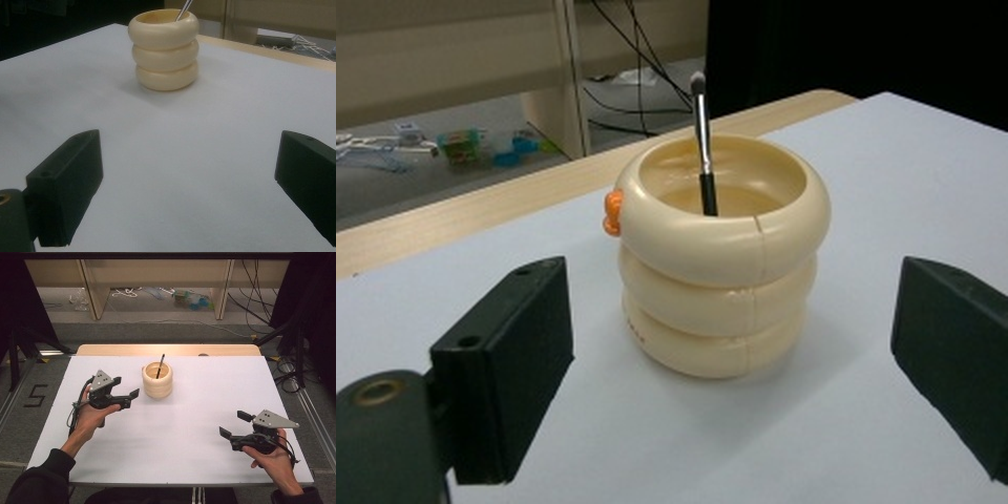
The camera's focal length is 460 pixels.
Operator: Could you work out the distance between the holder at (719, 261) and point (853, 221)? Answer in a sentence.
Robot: The vector from the holder at (719, 261) to point (853, 221) has a length of 0.216 m.
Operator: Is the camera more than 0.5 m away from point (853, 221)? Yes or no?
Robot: no
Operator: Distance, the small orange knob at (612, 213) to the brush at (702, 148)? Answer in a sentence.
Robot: The distance of the small orange knob at (612, 213) from the brush at (702, 148) is about 0.064 m.
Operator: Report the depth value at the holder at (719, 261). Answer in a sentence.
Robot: Measured from the camera, the holder at (719, 261) is 0.182 m away.
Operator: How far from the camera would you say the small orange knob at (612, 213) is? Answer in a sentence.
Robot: The small orange knob at (612, 213) is at a depth of 0.207 m.
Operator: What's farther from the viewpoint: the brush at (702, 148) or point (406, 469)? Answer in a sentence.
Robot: Seen from the camera, of the brush at (702, 148) and point (406, 469) the further one is the brush at (702, 148).
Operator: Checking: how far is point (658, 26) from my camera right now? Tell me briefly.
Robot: The camera is separated from point (658, 26) by 1.612 m.
